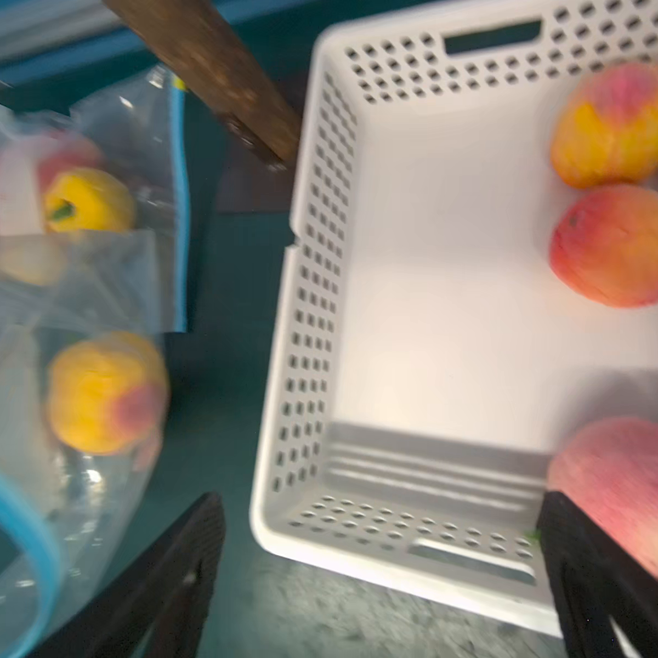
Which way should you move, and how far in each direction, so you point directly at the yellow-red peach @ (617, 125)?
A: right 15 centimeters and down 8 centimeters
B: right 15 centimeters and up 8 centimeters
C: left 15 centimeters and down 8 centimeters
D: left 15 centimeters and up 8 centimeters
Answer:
B
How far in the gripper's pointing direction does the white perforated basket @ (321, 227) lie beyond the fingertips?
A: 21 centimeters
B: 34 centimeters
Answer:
A
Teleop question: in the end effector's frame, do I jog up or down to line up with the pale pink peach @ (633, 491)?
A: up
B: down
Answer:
B
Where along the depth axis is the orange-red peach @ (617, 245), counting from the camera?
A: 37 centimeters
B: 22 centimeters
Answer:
B
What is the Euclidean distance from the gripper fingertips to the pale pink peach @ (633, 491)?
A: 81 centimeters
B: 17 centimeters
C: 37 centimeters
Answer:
B
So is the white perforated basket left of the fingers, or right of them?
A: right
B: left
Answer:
B
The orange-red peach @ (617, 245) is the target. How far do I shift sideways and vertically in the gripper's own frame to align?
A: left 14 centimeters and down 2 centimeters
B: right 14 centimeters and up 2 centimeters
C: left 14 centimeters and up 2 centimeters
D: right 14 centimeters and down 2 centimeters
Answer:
B
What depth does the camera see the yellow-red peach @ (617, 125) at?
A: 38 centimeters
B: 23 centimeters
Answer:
B
